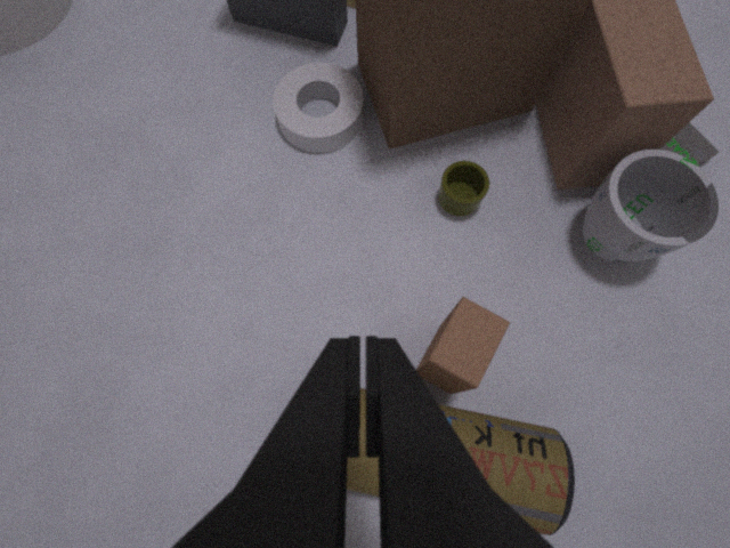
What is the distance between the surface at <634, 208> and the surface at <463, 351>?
0.186 meters
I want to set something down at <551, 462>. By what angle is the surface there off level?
20°
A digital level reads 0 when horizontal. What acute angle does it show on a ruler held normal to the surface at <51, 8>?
0°
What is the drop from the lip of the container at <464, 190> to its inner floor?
0.020 meters
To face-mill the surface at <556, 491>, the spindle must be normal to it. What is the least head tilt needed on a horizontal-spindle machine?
83°
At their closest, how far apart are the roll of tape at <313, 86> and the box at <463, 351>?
0.150 meters
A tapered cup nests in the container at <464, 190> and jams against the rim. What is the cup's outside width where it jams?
0.026 meters
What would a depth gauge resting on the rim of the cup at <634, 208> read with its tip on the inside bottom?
0.052 meters
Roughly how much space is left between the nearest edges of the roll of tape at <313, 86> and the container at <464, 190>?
0.075 meters
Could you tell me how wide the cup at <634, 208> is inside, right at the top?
0.052 meters
